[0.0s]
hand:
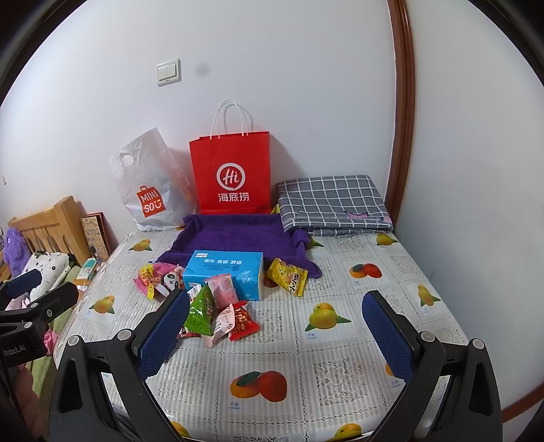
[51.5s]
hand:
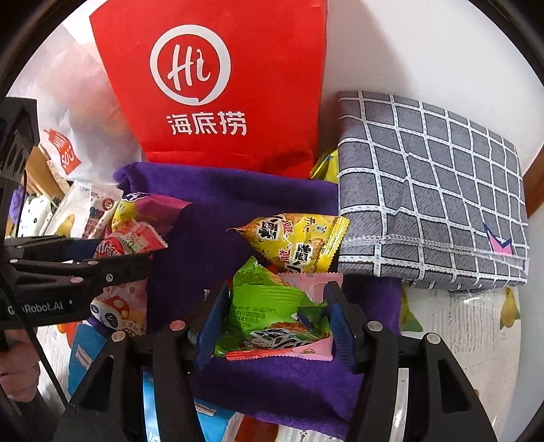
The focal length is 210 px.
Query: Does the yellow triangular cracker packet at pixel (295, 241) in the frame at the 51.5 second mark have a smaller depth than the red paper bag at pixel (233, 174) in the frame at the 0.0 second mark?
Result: yes
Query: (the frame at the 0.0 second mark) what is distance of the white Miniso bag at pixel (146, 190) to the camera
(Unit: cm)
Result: roughly 54.5 centimeters
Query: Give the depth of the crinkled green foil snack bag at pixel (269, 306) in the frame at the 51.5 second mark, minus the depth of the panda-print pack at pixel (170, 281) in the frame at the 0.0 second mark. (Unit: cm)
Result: -27.6 centimeters
